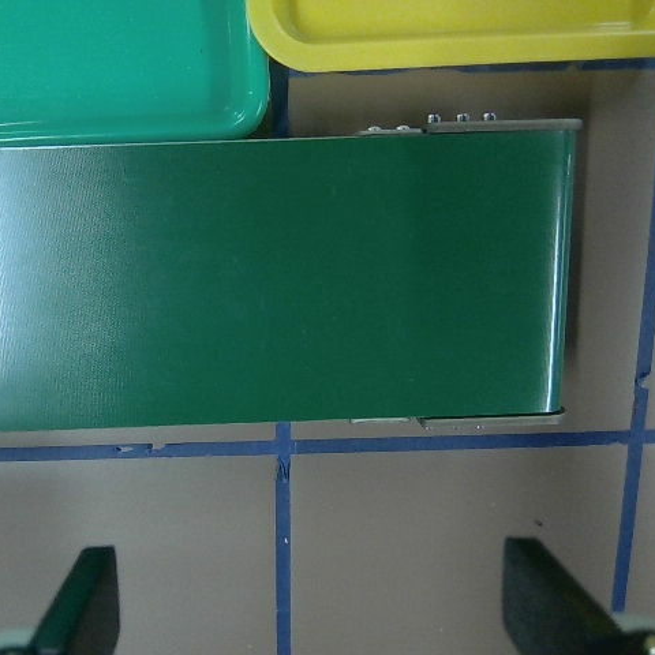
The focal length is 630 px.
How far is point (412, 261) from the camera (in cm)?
33.0
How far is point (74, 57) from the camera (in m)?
0.37
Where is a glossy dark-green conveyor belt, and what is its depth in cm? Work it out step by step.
Pixel: (367, 276)
Endpoints: (192, 144), (201, 422)
Size in pixels = √((201 - 192)² + (422 - 144)²) = 278 px
True size ≈ 14.7 cm
Depth = focal length × true size / size in pixels = 630 × 14.7 / 278 = 33.3 cm
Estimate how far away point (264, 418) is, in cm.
34.6
